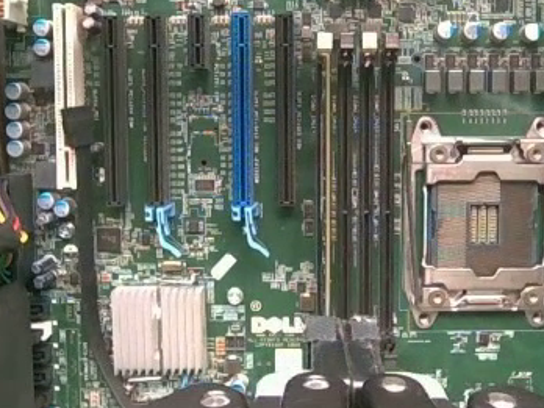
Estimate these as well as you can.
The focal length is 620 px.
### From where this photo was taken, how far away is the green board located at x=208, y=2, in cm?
29 cm

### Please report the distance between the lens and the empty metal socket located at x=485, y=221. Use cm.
29 cm

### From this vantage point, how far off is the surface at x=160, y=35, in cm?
28 cm

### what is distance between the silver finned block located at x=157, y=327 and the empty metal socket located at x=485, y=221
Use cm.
17 cm

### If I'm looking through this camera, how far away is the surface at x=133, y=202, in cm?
30 cm

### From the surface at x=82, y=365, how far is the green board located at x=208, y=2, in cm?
19 cm

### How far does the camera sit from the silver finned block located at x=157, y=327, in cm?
30 cm

